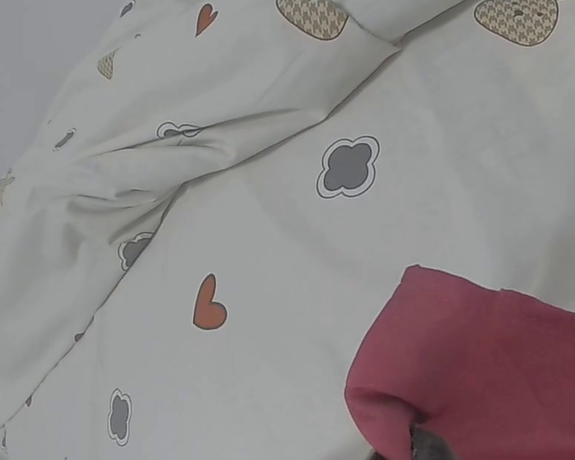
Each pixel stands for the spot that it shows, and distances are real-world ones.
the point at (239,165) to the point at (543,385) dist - 27.0 centimeters
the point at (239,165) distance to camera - 32.0 centimeters
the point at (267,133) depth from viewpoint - 28.4 centimeters
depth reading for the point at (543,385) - 10.5 centimeters
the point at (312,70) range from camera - 24.2 centimeters
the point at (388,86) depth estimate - 24.4 centimeters
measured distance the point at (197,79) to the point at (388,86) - 14.3 centimeters
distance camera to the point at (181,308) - 30.7 centimeters
